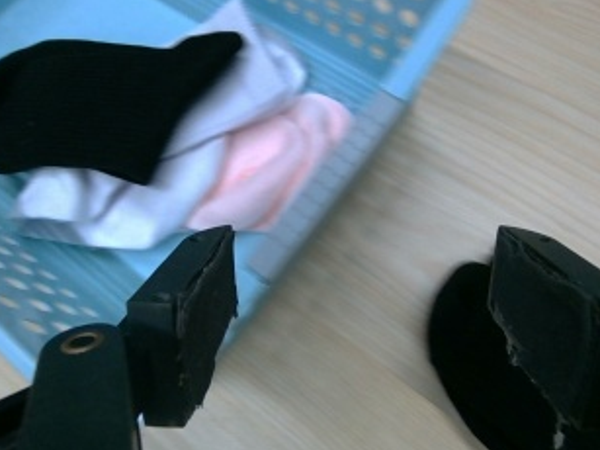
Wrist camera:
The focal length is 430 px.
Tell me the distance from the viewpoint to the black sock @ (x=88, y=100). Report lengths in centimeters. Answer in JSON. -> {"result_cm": 22.4}
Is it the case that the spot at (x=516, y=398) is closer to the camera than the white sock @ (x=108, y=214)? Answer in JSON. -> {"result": true}
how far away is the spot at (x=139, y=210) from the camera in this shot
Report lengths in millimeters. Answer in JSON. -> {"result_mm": 218}
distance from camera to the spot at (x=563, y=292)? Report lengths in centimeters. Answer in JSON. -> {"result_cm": 7.1}
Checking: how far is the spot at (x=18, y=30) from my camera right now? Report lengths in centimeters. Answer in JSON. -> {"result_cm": 29.2}
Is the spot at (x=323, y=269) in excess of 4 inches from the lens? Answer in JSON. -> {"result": true}
